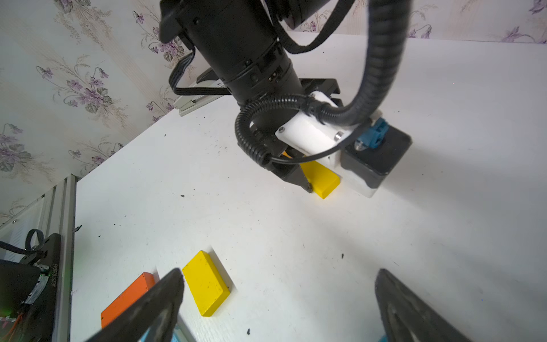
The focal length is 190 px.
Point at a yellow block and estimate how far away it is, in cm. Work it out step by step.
Location: (209, 290)
Edge pixels: (191, 260), (217, 307)
Size in pixels = sqrt((217 - 191)^2 + (307 - 260)^2) = 54 px
True size ≈ 5.9 cm
Depth = focal length * true size / size in pixels = 190 * 5.9 / 54 = 20.8 cm
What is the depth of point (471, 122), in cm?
23.5
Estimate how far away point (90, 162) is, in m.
0.53
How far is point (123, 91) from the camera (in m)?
0.51
